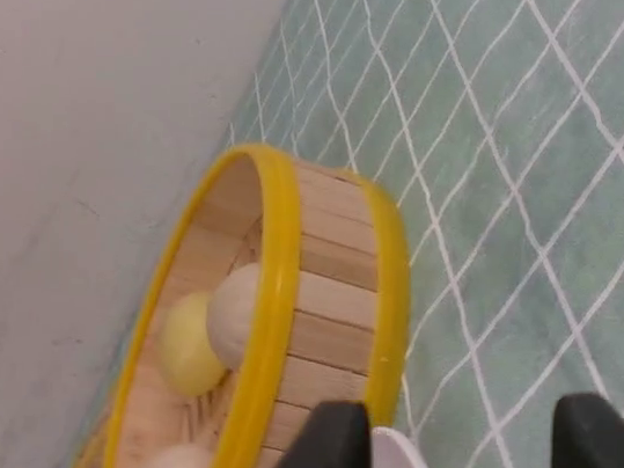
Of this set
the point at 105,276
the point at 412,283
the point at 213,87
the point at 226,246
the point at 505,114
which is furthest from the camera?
the point at 105,276

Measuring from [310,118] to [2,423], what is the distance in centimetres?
55.4

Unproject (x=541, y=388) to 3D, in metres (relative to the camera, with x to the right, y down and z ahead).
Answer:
(0.077, 0.052, 0.350)

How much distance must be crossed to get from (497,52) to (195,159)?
1.601 feet

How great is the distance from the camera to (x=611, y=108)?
0.356m

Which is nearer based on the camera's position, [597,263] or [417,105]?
[597,263]

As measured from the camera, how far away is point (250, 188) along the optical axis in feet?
1.863

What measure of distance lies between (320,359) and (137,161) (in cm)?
50.0

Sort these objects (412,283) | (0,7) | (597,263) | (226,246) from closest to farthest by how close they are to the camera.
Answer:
(597,263)
(412,283)
(226,246)
(0,7)

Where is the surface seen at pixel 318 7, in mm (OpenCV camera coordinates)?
(5, -159, 737)

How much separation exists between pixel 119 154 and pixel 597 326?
24.68 inches

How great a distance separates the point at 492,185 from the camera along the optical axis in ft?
1.385

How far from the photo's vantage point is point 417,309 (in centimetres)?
45.2

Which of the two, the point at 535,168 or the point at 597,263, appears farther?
the point at 535,168

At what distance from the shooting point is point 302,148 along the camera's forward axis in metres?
0.674

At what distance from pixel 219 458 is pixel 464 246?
0.430 feet

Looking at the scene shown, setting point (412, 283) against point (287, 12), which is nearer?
point (412, 283)

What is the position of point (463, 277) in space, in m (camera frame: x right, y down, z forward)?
(0.061, 0.018, 0.422)

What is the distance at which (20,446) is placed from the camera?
1090 millimetres

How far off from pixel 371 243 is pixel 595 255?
0.146m

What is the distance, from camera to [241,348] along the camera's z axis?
54.0 centimetres

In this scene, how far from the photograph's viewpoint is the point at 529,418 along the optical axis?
0.351 metres

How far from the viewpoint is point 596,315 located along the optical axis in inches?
13.05
